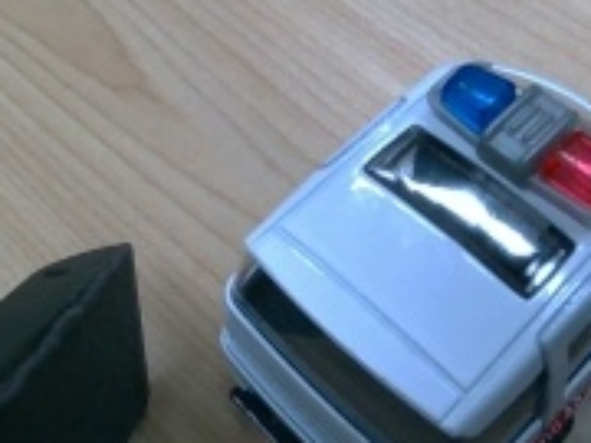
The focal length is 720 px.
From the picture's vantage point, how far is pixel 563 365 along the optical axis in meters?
0.067

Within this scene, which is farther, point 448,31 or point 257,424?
point 448,31

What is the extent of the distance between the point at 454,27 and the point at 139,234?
0.225 ft

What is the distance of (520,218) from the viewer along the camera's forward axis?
68 mm

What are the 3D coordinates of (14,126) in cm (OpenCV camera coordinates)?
(-4.9, -1.7, 13.1)

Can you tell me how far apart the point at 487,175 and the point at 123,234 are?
0.220ft

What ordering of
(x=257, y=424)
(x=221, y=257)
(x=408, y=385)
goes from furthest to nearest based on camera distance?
(x=221, y=257), (x=257, y=424), (x=408, y=385)

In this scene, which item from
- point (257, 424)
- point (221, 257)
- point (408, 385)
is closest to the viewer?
point (408, 385)

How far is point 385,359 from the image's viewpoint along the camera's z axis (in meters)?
0.063

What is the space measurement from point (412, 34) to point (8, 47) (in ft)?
0.249

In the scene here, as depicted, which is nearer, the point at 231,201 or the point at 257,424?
the point at 257,424

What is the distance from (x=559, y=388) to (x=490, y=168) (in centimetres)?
2.3

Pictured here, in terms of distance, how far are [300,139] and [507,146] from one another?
59 mm

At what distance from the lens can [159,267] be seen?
114 mm

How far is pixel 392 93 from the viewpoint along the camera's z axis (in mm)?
126

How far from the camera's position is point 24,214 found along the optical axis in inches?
4.80

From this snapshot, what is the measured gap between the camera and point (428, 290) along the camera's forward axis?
6.5cm

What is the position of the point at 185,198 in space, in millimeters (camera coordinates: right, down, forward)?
(-18, -4, 120)

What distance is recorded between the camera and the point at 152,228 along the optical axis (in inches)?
4.65

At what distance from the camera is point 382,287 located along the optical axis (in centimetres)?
6.6

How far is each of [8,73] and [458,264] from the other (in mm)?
103

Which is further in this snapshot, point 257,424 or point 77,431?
point 257,424

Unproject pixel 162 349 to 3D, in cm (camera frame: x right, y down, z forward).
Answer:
(-1.9, 1.9, 10.8)
